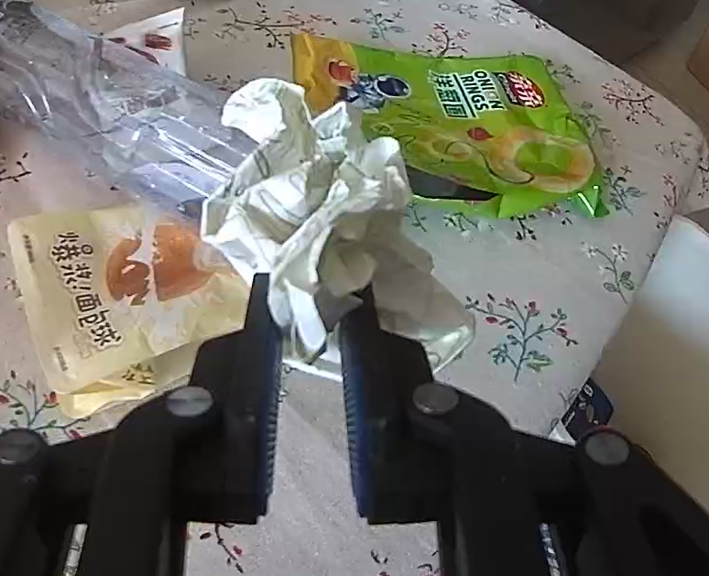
Relative to the camera, point (245, 476) sits at a depth of 3.0 inches.
As far as I can tell, point (336, 307) is 4.4 inches from the camera.
The distance between the camera and point (34, 455) comes out to 2.8 inches.
Between point (626, 59) and point (161, 570), the object deeper in the scene is point (626, 59).
Of the two, point (664, 143) and point (498, 479), the farther is point (664, 143).
The estimated distance from point (161, 570) to point (498, 479) is 1.7 inches.
